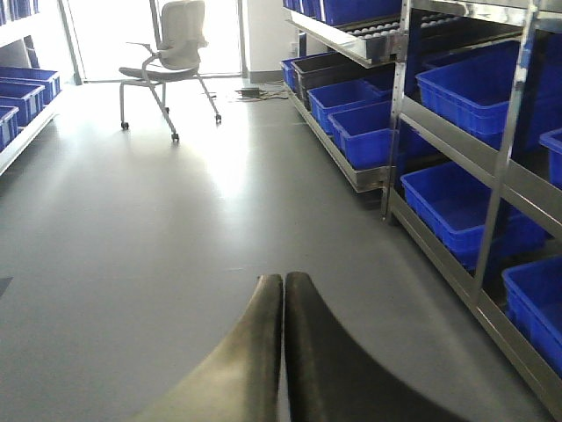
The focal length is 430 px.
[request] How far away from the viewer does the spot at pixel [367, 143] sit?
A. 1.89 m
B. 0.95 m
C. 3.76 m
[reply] A
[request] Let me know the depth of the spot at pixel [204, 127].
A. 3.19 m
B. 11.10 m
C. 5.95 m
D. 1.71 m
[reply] A
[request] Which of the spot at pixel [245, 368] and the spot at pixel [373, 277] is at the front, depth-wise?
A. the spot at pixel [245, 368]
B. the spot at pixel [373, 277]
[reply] A
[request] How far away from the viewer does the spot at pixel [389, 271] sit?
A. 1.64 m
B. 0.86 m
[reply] A
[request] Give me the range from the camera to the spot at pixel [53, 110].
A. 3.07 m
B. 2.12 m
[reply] A
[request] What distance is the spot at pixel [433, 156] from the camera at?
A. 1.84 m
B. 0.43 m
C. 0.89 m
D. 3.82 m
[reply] A
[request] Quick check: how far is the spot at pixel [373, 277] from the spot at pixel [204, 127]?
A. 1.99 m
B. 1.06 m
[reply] A
